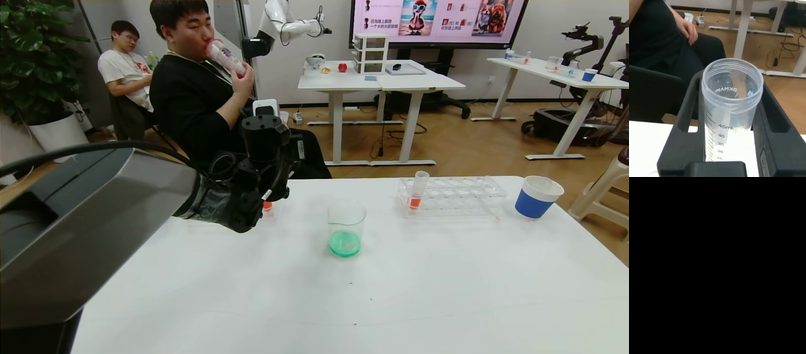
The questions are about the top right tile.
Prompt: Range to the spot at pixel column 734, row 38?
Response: It's roughly 2.23m from the lens.

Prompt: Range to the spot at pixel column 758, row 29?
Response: It's roughly 2.52m from the lens.

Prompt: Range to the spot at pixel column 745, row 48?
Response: It's roughly 2.06m from the lens.

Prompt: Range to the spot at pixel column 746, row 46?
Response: It's roughly 2.10m from the lens.

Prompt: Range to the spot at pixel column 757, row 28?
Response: It's roughly 2.53m from the lens.

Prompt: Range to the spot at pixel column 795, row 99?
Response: It's roughly 1.49m from the lens.

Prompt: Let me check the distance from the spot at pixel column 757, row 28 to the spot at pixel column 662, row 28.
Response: ~2.15m

